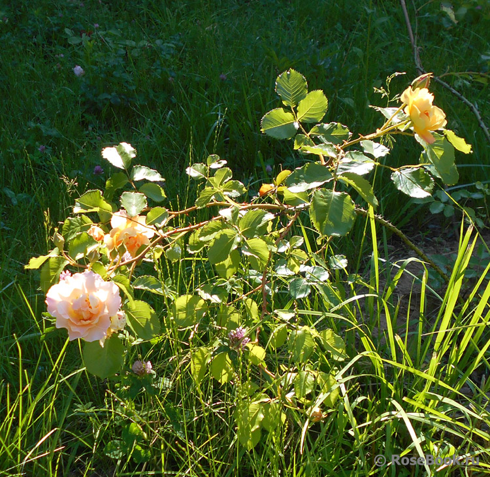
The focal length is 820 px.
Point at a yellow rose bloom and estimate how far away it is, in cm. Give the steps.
Pixel: (423, 112)
Endpoints: (409, 86), (434, 140)
Apparent size = sqrt((434 - 409)^2 + (140 - 86)^2) = 60 px
Physical size ≈ 6.4 cm
Depth = focal length * physical size / apparent size = 820 * 6.4 / 60 = 87.5 cm
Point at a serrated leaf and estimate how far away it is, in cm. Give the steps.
Pixel: (441, 158)
Endpoints: (432, 133), (454, 183)
Apparent size = sqrt((454 - 432)^2 + (183 - 133)^2) = 55 px
Physical size ≈ 6.0 cm
Depth = focal length * physical size / apparent size = 820 * 6.0 / 55 = 89.5 cm
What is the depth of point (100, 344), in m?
0.860
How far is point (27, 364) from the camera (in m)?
1.171
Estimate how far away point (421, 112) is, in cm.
88.1
